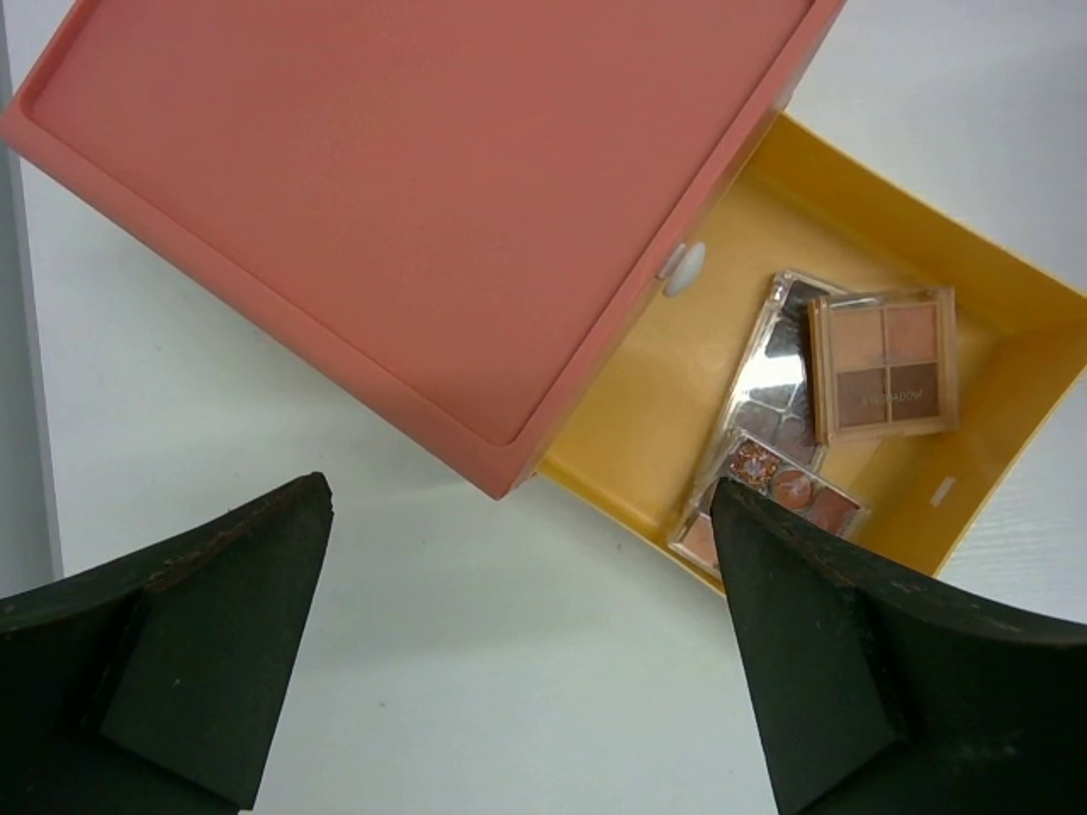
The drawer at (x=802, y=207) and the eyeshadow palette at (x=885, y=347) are 79 millimetres apart.
